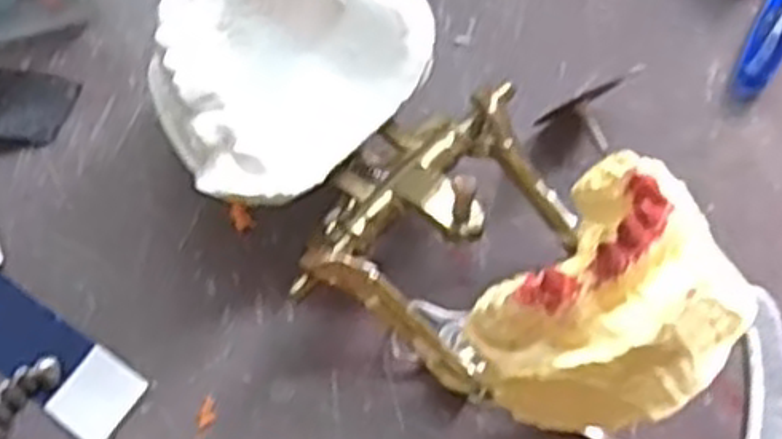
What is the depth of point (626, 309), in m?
0.179
